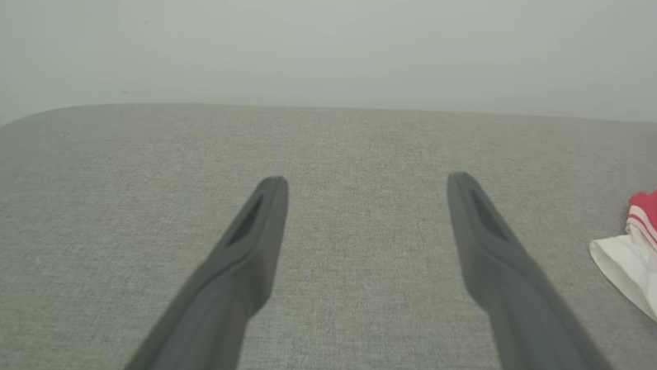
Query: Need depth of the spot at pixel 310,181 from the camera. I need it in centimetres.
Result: 33 centimetres
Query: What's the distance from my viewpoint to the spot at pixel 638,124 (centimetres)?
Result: 43 centimetres
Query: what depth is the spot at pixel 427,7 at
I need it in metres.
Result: 0.56 metres
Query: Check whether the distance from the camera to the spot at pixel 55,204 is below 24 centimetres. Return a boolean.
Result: false
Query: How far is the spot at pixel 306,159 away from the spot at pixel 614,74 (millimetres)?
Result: 552 millimetres
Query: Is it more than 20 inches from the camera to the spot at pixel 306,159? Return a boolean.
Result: false
